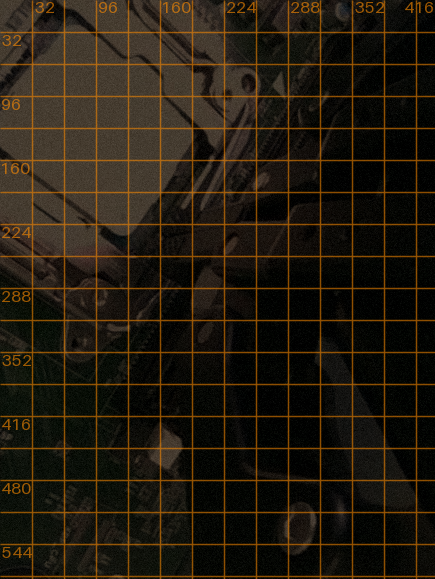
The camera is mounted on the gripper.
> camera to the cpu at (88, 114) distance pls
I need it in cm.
14.7 centimeters from the camera.
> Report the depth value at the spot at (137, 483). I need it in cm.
That's 16.4 centimeters.
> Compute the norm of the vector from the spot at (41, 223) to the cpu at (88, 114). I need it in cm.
That's roughly 3.0 centimeters.
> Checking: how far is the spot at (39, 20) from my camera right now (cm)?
Roughly 14.6 centimeters.
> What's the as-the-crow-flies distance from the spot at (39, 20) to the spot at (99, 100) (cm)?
Roughly 2.4 centimeters.
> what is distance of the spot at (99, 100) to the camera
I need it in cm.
Looks like 14.8 centimeters.
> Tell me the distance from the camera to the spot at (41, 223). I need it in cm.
Roughly 14.3 centimeters.
